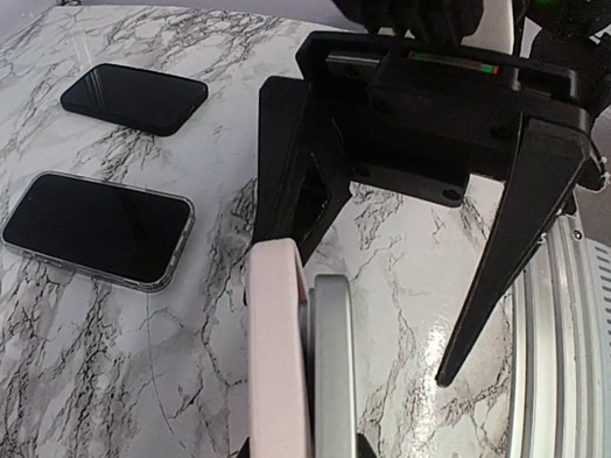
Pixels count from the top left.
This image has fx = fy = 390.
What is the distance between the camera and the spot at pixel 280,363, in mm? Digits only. 75
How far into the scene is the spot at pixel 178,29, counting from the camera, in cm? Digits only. 44.8
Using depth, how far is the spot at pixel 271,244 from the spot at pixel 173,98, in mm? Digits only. 298
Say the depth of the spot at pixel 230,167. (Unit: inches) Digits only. 12.2
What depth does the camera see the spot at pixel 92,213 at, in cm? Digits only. 26.1
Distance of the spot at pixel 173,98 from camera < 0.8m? Yes
